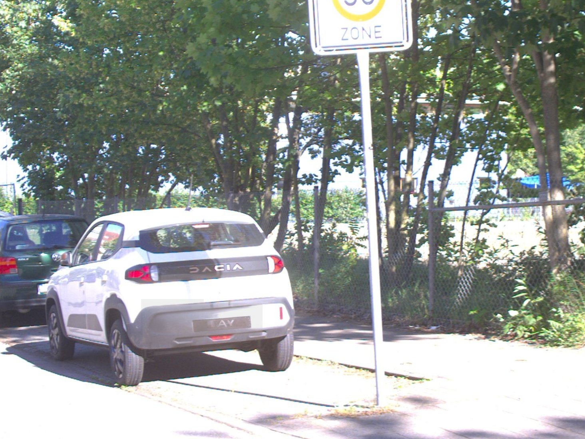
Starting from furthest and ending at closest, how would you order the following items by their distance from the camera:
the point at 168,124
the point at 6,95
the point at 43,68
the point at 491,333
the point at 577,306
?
the point at 6,95
the point at 43,68
the point at 168,124
the point at 491,333
the point at 577,306

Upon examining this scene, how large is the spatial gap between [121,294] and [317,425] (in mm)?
3256

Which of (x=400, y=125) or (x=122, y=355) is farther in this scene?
(x=400, y=125)

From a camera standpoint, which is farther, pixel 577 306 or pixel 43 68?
pixel 43 68

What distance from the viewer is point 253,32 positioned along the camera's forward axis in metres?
16.4

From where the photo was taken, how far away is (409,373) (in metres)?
11.2

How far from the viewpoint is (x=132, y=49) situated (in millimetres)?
24068

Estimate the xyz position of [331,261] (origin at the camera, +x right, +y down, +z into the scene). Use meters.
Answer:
(0.57, 0.62, 20.36)

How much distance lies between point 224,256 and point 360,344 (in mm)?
2661

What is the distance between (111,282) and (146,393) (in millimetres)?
1236

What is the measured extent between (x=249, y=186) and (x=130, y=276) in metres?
11.0

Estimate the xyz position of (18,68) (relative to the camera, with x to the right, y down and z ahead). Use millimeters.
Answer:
(-5966, -3260, 29822)

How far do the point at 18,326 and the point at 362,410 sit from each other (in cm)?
925

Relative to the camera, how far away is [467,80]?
20549 mm

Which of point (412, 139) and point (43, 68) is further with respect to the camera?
point (43, 68)

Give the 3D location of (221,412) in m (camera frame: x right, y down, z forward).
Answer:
(-0.52, 1.39, 9.93)

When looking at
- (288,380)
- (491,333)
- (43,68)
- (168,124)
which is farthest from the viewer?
(43,68)

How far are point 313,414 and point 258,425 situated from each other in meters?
0.47

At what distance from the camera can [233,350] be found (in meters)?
12.2

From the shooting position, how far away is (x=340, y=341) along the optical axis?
1409 cm

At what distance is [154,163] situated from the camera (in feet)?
87.8

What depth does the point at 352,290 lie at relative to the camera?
689 inches

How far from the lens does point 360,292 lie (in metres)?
18.3
